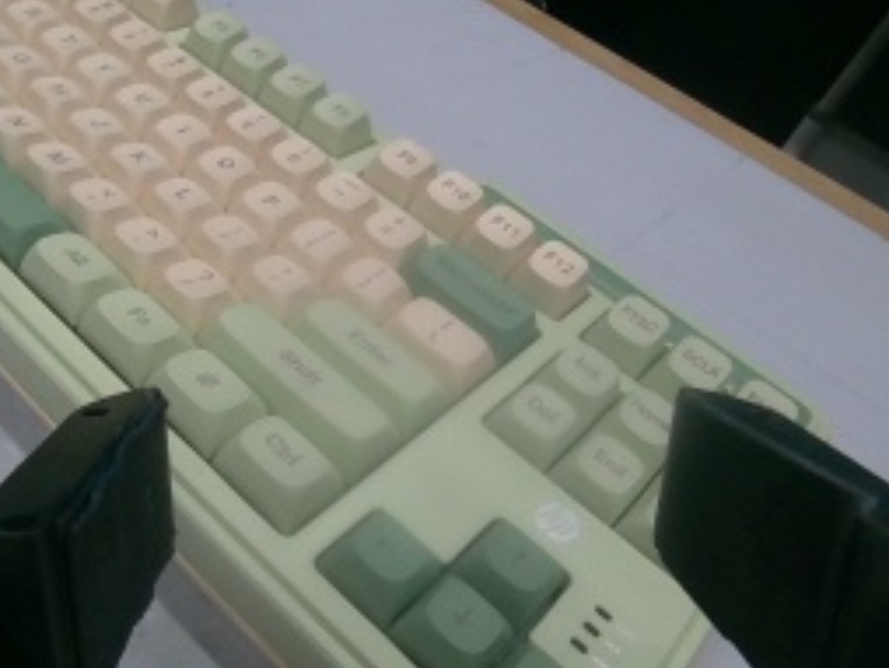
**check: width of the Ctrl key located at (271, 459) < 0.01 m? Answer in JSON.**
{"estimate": false}

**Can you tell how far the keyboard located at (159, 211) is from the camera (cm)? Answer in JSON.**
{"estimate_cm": 19.9}

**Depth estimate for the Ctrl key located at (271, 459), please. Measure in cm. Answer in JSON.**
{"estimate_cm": 15.4}

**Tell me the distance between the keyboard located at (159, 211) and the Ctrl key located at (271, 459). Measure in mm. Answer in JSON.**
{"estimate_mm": 85}

